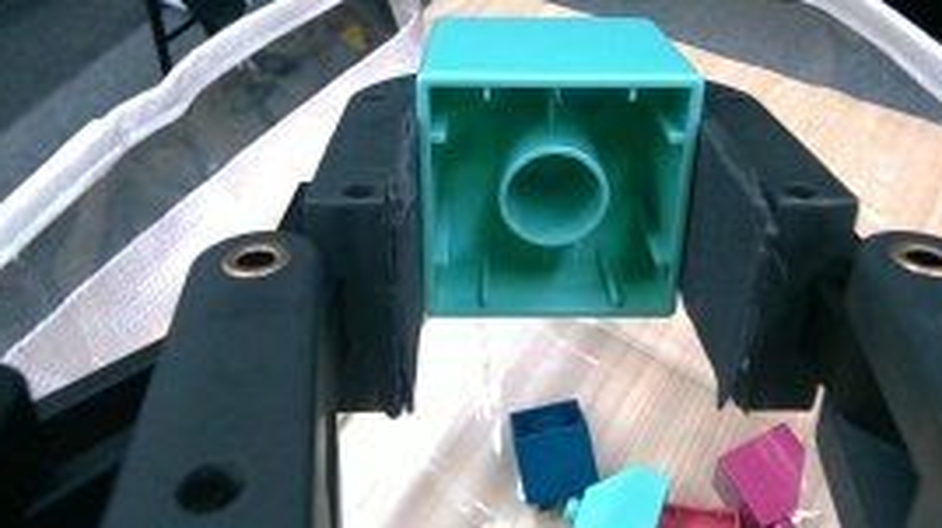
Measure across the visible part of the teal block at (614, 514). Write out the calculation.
Real size ≈ 3.4 cm
Endpoints: (567, 503), (656, 525)
Apparent size = sqrt((656 - 567)^2 + (525 - 503)^2) = 92 px
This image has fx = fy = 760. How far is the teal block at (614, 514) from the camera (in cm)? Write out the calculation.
Distance = focal length * real size / apparent size = 760 * 3.4 / 92 = 28.1 cm
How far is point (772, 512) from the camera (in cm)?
28.0
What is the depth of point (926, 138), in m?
0.428
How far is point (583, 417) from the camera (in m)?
0.321
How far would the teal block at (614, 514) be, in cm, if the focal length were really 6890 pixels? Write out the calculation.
Distance = focal length * real size / apparent size = 6890 * 3.4 / 92 = 254.6 cm
